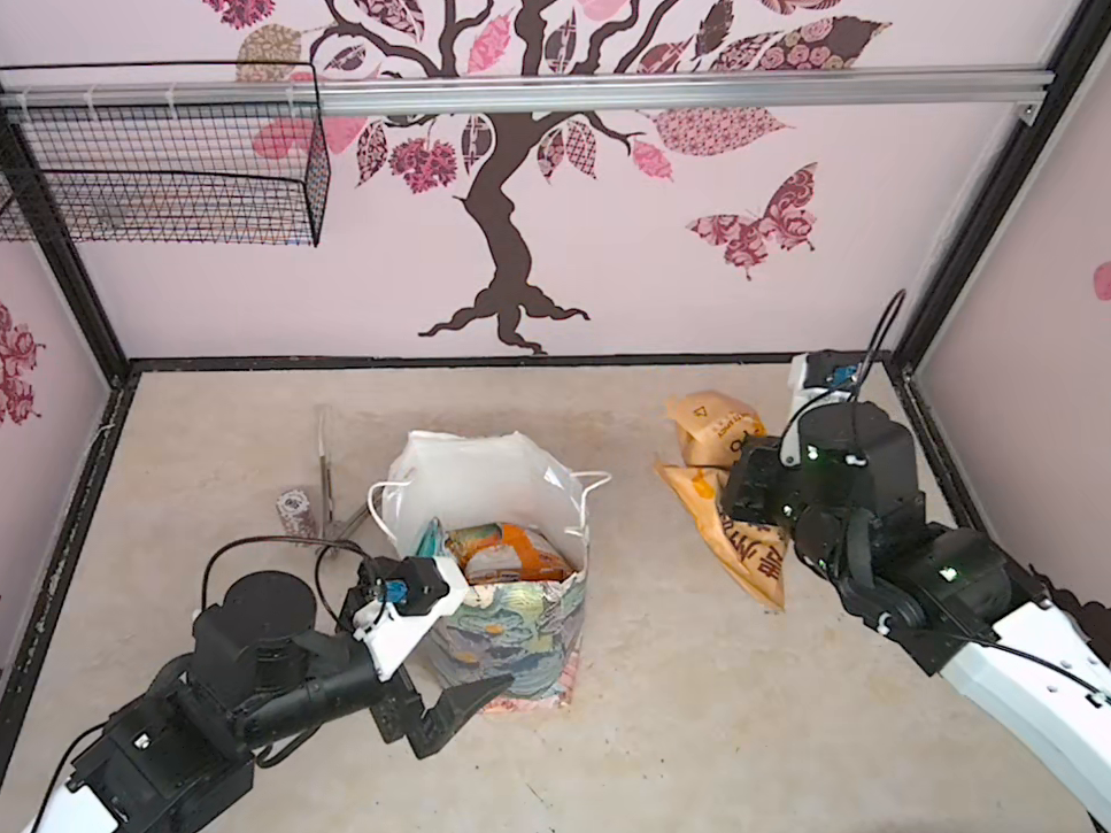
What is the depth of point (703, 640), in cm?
95.5
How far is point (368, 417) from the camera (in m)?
1.170
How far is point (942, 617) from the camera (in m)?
0.490
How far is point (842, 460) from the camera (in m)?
0.533
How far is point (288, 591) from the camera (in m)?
0.531
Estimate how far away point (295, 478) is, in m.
1.107
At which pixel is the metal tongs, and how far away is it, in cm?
(324, 469), 109.4 cm
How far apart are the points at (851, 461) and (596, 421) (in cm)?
64.3
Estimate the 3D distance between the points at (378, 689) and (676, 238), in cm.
78.9
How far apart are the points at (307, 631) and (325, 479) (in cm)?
58.7
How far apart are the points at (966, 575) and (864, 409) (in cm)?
12.1
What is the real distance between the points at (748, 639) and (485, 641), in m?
0.358
